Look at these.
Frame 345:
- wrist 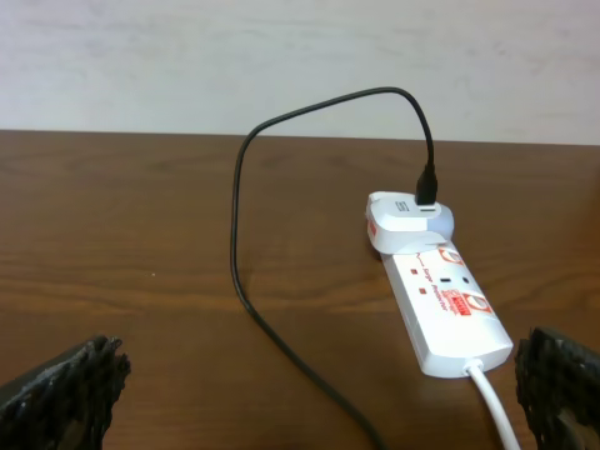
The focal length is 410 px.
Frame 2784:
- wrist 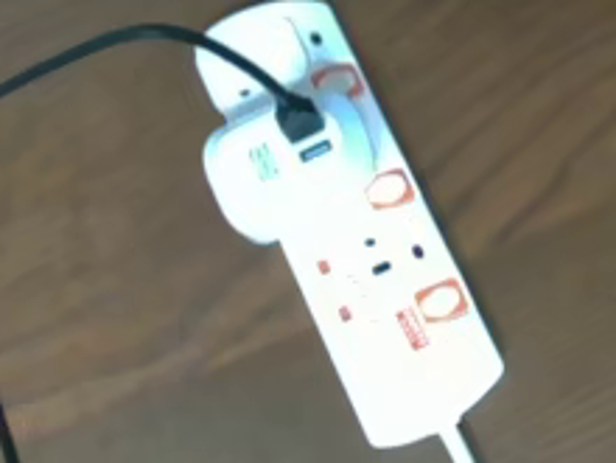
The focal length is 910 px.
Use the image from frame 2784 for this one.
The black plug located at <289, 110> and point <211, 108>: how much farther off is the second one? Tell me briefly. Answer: 2.8 inches.
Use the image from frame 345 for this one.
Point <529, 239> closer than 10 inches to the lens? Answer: nope
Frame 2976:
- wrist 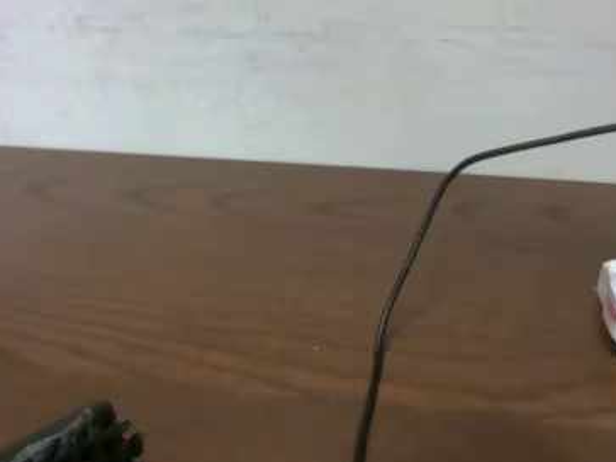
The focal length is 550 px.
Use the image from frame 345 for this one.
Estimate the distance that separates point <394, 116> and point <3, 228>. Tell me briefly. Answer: Roughly 19.5 inches.
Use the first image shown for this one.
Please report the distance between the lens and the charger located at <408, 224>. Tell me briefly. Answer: That's 13.2 inches.
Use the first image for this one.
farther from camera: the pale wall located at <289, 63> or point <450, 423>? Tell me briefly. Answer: The more distant is the pale wall located at <289, 63>.
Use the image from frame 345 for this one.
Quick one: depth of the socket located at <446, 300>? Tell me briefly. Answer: I'd estimate 11.7 inches.
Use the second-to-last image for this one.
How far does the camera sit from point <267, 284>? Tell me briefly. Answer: About 16.7 inches.
